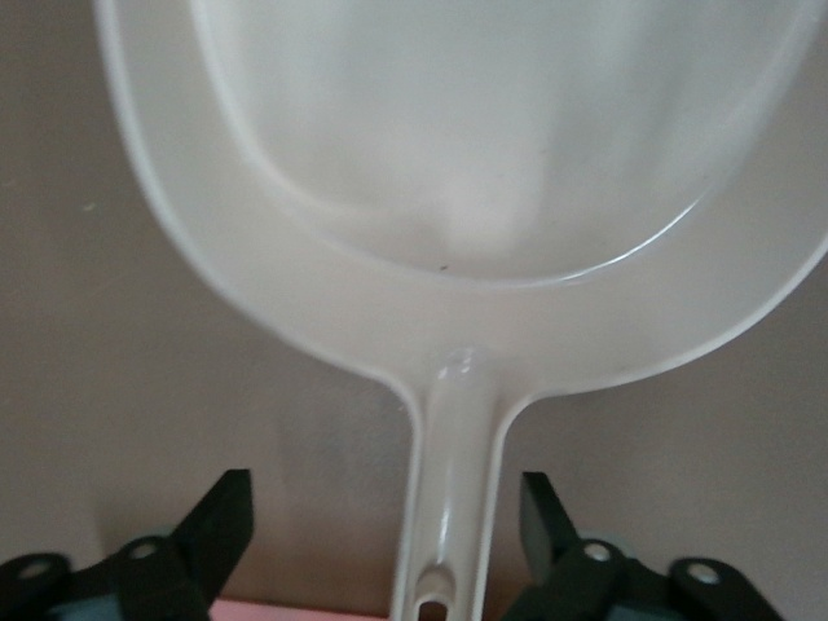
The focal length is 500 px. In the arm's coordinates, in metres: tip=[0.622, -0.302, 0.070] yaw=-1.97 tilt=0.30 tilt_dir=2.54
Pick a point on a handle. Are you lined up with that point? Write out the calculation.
Handle: pixel (453, 506)
Where the gripper would land: (405, 390)
Error right in the image ≈ 0.021 m
Error up in the image ≈ -0.007 m
Image right, in the arm's axes = (cos(yaw), sin(yaw)) = (cos(-1.97), sin(-1.97)) = (-0.389, -0.921)
Image up, in the arm's axes = (-sin(yaw), cos(yaw)) = (0.921, -0.389)
Move = error right · image right + error up · image up = 0.021 · (-0.389, -0.921) + (-0.007) · (0.921, -0.389) = (-0.015, -0.017) m
Target = tip + move = (0.622, -0.302) + (-0.015, -0.017) = (0.607, -0.319) m
Distance to move = √((-0.015)² + (-0.017)²) = 0.023 m
Lined up (within 0.02 m)? 0.023 ≥ 0.02, so no
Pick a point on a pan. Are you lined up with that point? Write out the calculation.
Pan: pixel (479, 170)
Where the gripper would land: (405, 390)
Error right in the image ≈ 0.031 m
Error up in the image ≈ 0.099 m
Image right, in the arm's axes = (cos(yaw), sin(yaw)) = (cos(-1.97), sin(-1.97)) = (-0.389, -0.921)
Image up, in the arm's axes = (-sin(yaw), cos(yaw)) = (0.921, -0.389)
Move = error right · image right + error up · image up = 0.031 · (-0.389, -0.921) + 0.099 · (0.921, -0.389) = (0.079, -0.067) m
Target = tip + move = (0.622, -0.302) + (0.079, -0.067) = (0.701, -0.369) m
Distance to move = √(0.079² + (-0.067)²) = 0.104 m
Lined up (within 0.02 m)? 0.104 ≥ 0.02, so no
